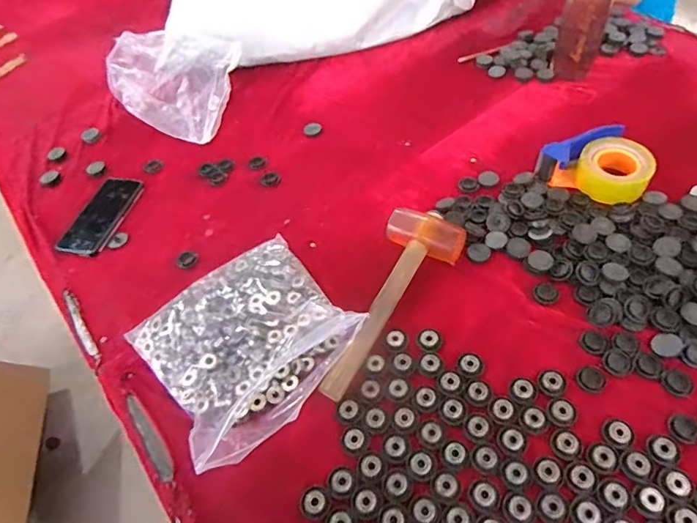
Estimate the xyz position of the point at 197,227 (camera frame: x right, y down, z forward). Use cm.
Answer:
(-24.8, -5.6, 79.8)

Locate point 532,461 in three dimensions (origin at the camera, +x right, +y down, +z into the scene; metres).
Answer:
(0.201, 0.218, 0.502)

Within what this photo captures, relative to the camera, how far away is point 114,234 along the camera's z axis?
0.819 m

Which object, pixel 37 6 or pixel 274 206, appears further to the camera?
pixel 37 6

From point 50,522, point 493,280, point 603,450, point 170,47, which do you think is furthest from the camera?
point 50,522

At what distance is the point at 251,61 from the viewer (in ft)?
3.345

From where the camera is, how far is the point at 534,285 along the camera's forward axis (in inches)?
24.66

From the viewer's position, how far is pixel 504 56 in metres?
0.963

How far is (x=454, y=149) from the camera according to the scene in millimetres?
825

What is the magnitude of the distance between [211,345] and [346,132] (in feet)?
1.566

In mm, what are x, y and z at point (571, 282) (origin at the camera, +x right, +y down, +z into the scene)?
(303, 29, 622)

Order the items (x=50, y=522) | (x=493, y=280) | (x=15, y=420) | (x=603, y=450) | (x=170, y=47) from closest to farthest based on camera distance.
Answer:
(x=603, y=450), (x=493, y=280), (x=170, y=47), (x=15, y=420), (x=50, y=522)

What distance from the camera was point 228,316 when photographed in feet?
2.068

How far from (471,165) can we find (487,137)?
71mm

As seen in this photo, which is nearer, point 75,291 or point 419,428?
point 419,428

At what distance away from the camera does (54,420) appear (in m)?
1.443

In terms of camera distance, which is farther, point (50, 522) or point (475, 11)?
point (50, 522)

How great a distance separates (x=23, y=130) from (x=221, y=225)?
60.3cm

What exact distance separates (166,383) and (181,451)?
0.291ft

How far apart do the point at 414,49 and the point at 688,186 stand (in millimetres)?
606

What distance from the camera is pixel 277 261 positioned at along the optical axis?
0.691 meters

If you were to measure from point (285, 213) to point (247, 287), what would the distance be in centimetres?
18.4

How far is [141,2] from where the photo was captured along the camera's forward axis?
4.344 ft
